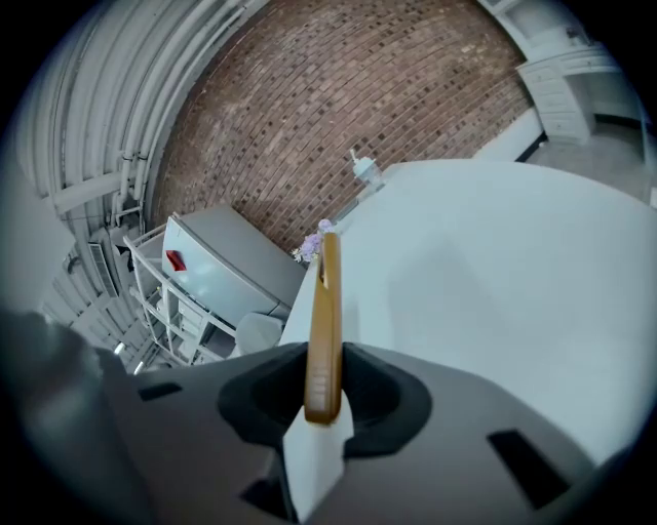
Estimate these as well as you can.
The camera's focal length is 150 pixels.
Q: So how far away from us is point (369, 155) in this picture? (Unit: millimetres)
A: It's 956 mm away.
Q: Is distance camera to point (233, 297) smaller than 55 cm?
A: No.
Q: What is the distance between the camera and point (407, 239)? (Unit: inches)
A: Maybe 10.3 in.
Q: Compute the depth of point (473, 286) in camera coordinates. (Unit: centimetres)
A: About 12.1 cm.
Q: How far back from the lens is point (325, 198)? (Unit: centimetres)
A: About 114.3 cm.
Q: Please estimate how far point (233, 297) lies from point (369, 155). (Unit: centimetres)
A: Around 134.1 cm.
